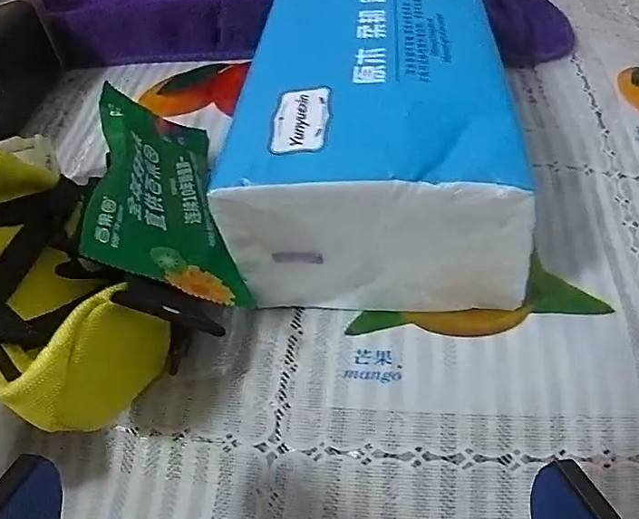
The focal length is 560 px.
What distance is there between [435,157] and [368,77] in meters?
0.038

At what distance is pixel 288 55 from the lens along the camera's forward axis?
17.8 centimetres

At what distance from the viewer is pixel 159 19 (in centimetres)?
28.4

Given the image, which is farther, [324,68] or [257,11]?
[257,11]

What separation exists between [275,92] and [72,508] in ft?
0.464

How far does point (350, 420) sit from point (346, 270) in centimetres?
4.4

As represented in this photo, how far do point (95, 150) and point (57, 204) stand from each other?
95 millimetres

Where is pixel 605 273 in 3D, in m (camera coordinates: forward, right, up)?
(0.176, 0.100, -0.003)

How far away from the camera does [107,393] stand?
0.140 m

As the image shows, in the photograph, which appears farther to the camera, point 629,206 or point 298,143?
point 629,206

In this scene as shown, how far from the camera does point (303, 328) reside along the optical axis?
0.177m

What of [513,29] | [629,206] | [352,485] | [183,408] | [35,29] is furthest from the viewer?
[35,29]

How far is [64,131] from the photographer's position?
27.7 centimetres

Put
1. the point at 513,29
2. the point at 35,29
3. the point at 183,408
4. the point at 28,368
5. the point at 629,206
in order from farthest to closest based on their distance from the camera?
the point at 35,29 > the point at 513,29 > the point at 629,206 > the point at 183,408 > the point at 28,368

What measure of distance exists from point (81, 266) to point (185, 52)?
187 mm

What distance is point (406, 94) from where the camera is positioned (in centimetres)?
15.4

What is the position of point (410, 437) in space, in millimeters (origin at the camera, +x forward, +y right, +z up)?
(149, 26, -50)

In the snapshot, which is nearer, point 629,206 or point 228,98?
point 629,206

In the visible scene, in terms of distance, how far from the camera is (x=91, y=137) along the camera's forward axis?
269mm

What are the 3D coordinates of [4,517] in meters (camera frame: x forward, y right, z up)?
(0.076, -0.054, -0.043)

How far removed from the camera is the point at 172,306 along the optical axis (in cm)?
14.3

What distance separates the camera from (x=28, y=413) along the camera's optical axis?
122 mm
